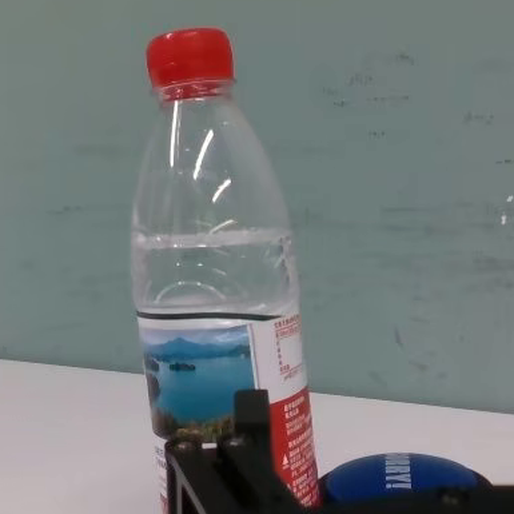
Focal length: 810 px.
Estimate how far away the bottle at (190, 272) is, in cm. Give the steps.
Actual size ≈ 6.0 cm
Edge pixels: (133, 278), (293, 263)
Apparent size = sqrt((293 - 133)^2 + (278 - 263)^2) = 161 px
Distance from the camera = focal length * actual size / apparent size = 810 * 6.0 / 161 = 30.2 cm
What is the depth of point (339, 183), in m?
0.589
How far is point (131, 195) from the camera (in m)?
0.724
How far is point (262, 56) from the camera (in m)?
0.611
